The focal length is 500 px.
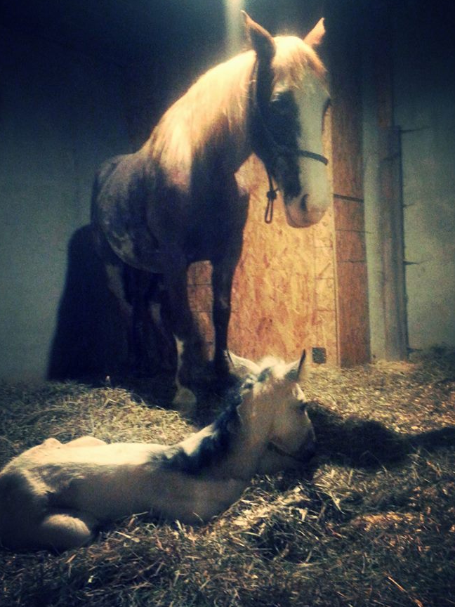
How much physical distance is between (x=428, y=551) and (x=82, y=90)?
2.08 meters

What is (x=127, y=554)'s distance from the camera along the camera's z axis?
1481 mm

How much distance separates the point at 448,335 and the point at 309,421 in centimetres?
129

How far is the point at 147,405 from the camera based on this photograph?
2.13m

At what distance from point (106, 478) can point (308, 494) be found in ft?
2.30

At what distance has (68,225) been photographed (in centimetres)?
212

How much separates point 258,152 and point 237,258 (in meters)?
0.52

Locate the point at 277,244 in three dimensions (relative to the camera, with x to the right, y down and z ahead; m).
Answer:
(0.24, -0.29, 2.44)

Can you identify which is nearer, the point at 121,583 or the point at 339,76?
the point at 121,583

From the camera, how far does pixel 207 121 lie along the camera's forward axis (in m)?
2.10

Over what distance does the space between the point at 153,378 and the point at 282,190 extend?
976mm

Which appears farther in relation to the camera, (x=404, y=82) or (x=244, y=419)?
(x=404, y=82)

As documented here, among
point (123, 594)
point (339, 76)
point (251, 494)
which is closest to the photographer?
point (123, 594)

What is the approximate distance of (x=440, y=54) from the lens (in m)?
2.65

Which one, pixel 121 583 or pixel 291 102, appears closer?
pixel 121 583

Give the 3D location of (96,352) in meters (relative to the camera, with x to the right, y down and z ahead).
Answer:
(-0.58, 0.21, 2.20)

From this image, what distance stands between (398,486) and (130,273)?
142cm

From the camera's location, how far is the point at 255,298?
239 cm

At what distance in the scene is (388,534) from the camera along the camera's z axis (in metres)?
1.52

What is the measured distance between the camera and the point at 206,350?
2197mm

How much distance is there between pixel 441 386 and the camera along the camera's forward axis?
2537 mm

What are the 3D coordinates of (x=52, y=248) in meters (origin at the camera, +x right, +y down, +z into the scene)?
(-0.72, -0.23, 2.03)

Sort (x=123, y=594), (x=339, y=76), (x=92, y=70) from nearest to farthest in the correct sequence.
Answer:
(x=123, y=594)
(x=92, y=70)
(x=339, y=76)
